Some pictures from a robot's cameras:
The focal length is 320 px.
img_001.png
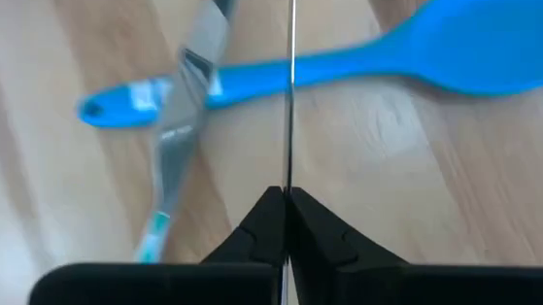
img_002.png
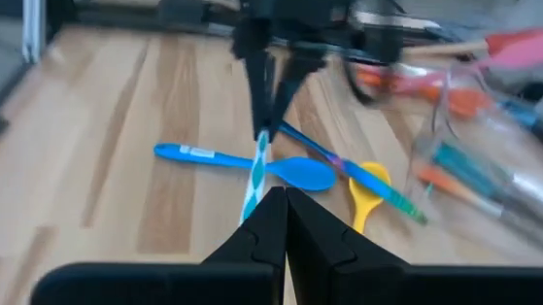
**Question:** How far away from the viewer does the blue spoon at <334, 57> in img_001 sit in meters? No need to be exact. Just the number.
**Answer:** 0.12

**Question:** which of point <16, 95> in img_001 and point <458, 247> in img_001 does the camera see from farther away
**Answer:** point <16, 95> in img_001

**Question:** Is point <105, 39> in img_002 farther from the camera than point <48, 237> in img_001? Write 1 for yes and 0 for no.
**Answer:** 1

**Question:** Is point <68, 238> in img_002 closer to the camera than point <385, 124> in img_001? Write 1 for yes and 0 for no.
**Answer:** 0

